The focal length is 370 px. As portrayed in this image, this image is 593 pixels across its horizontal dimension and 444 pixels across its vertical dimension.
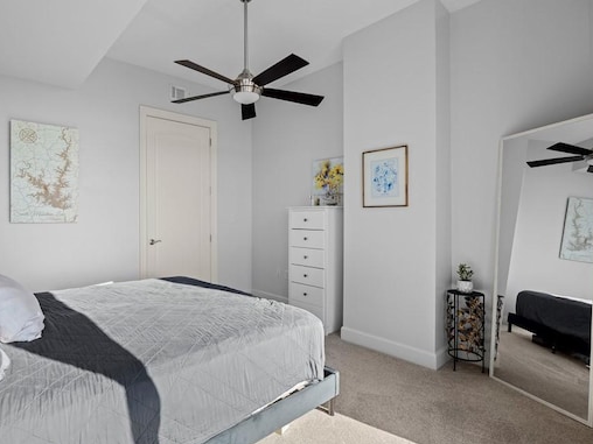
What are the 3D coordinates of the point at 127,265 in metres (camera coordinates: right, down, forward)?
(-1.79, 0.46, 3.77)

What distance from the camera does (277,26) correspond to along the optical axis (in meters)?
3.22

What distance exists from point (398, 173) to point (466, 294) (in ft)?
3.61

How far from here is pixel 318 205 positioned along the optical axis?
4.13 m

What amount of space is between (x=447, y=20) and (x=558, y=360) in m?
2.68

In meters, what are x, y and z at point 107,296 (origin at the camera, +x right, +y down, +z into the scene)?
(-1.27, 0.50, 2.40)

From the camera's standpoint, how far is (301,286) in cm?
395

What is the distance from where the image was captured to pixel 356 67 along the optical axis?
3.48 metres

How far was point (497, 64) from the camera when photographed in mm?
3004

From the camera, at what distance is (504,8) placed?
2954 millimetres

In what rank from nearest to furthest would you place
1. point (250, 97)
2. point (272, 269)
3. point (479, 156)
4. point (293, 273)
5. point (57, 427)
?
point (57, 427)
point (250, 97)
point (479, 156)
point (293, 273)
point (272, 269)

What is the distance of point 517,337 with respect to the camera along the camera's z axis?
9.02 ft

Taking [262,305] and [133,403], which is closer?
[133,403]

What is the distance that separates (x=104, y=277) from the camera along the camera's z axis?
3.59 metres

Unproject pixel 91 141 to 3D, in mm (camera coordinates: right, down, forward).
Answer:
(-2031, -797, 3505)

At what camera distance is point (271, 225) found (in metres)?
4.77

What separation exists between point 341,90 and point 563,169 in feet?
7.36

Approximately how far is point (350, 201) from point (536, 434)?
7.01 feet

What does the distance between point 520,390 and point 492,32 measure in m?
2.65

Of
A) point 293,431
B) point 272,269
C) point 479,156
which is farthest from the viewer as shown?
point 272,269

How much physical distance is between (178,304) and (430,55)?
2.67m

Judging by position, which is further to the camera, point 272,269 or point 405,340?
point 272,269
